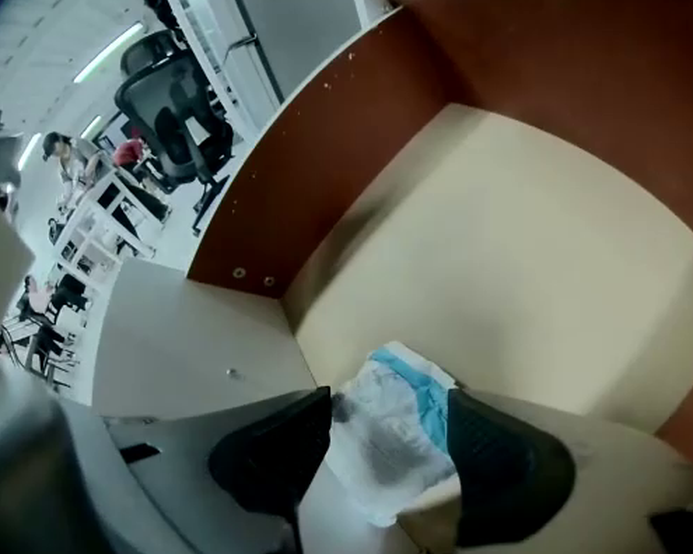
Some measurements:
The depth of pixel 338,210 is 20.1 centimeters.
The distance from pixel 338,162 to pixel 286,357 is 17.6 centimeters.
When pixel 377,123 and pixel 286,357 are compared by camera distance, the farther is pixel 286,357.
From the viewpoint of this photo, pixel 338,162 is 16.8 centimeters away.
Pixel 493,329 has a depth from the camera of 10.8 centimeters.
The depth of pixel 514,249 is 10.9 centimeters.
